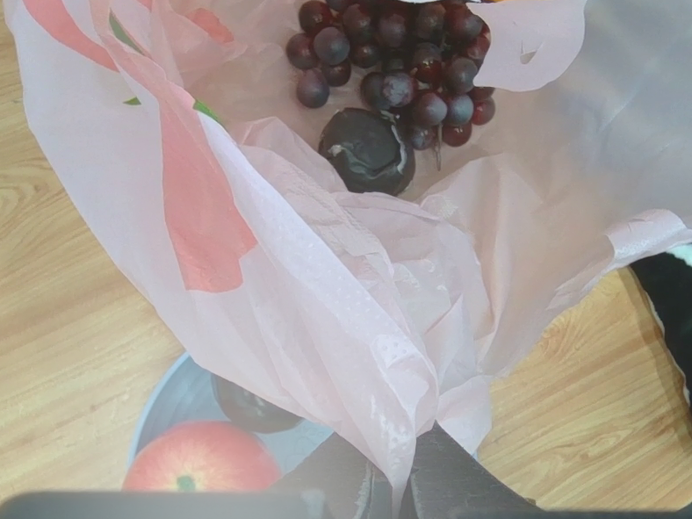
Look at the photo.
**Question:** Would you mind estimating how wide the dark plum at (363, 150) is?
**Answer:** around 5.7 cm

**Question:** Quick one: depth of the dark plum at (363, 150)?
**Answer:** around 31.9 cm

